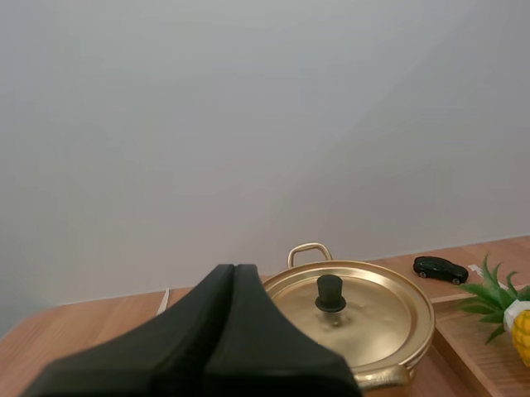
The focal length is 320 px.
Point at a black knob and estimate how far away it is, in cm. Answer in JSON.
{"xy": [330, 301], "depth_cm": 29.0}
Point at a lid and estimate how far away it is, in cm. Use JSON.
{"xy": [358, 308], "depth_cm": 29.1}
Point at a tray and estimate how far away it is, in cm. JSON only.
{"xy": [490, 370], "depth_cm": 28.9}
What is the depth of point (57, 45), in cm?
40.0
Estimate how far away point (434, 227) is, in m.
0.515
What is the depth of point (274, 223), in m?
0.496
